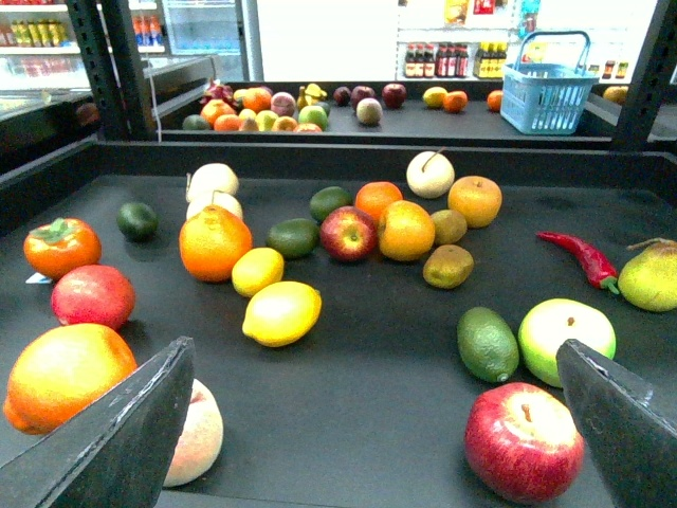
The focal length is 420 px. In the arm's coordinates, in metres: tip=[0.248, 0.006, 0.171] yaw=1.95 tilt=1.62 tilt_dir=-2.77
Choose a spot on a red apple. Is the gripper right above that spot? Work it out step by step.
Red apple: at (524, 442)
Where the gripper would land: below the image
Error right in the image: about 0.114 m
Error up in the image: about 0.119 m
Image right, in the arm's axes = (cos(yaw), sin(yaw)) = (cos(1.95), sin(1.95)) = (-0.370, 0.929)
Image up, in the arm's axes = (-sin(yaw), cos(yaw)) = (-0.929, -0.370)
Move = error right * image right + error up * image up = 0.114 * (-0.370, 0.929) + 0.119 * (-0.929, -0.370) = (-0.153, 0.062) m
Target = tip + move = (0.248, 0.006) + (-0.153, 0.062) = (0.095, 0.068) m
Distance to move = sqrt((-0.153)^2 + 0.062^2) = 0.165 m
Lined up (within 0.02 m)? 0.165 >= 0.02, so no
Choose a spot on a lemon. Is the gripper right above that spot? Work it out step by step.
Lemon: at (281, 313)
Where the gripper would land: below the image
Error right in the image: about -0.076 m
Error up in the image: about 0.308 m
Image right, in the arm's axes = (cos(yaw), sin(yaw)) = (cos(1.95), sin(1.95)) = (-0.370, 0.929)
Image up, in the arm's axes = (-sin(yaw), cos(yaw)) = (-0.929, -0.370)
Move = error right * image right + error up * image up = -0.076 * (-0.370, 0.929) + 0.308 * (-0.929, -0.370) = (-0.258, -0.185) m
Target = tip + move = (0.248, 0.006) + (-0.258, -0.185) = (-0.010, -0.179) m
Distance to move = sqrt((-0.258)^2 + (-0.185)^2) = 0.317 m
Lined up (within 0.02 m)? 0.317 >= 0.02, so no
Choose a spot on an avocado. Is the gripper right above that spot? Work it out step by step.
Avocado: at (487, 342)
Where the gripper would land: below the image
Error right in the image: about 0.134 m
Error up in the image: about 0.256 m
Image right, in the arm's axes = (cos(yaw), sin(yaw)) = (cos(1.95), sin(1.95)) = (-0.370, 0.929)
Image up, in the arm's axes = (-sin(yaw), cos(yaw)) = (-0.929, -0.370)
Move = error right * image right + error up * image up = 0.134 * (-0.370, 0.929) + 0.256 * (-0.929, -0.370) = (-0.287, 0.030) m
Target = tip + move = (0.248, 0.006) + (-0.287, 0.030) = (-0.039, 0.036) m
Distance to move = sqrt((-0.287)^2 + 0.030^2) = 0.289 m
Lined up (within 0.02 m)? 0.289 >= 0.02, so no
